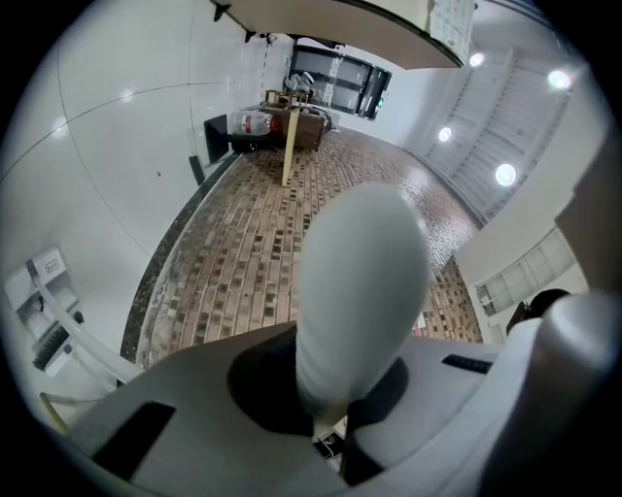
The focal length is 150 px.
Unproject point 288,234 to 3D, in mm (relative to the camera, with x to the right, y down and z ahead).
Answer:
(-151, -66, 912)

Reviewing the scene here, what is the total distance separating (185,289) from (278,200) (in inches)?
33.40

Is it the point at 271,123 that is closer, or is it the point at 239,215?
the point at 239,215

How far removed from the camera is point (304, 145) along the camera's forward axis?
1647 millimetres

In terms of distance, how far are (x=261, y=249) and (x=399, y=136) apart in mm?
6548

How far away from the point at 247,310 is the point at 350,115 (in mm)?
5994

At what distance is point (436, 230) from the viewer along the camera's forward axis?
139.1 cm

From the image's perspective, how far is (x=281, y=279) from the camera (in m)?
0.729

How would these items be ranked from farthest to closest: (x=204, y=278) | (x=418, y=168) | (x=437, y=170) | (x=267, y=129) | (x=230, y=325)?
1. (x=437, y=170)
2. (x=418, y=168)
3. (x=267, y=129)
4. (x=204, y=278)
5. (x=230, y=325)

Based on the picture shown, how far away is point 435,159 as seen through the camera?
4110 mm

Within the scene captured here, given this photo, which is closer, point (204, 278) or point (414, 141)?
point (204, 278)

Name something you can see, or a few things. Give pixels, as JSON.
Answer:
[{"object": "rounded white dustpan handle", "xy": [360, 291]}]

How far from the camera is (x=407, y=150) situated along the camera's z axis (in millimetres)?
4710

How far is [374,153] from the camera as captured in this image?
2697mm

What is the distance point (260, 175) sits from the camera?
1.262 meters

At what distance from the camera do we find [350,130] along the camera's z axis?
409.4 centimetres

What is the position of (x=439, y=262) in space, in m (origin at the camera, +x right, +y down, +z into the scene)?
(1.148, 0.160, 1.071)

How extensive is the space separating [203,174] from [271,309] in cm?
119.9
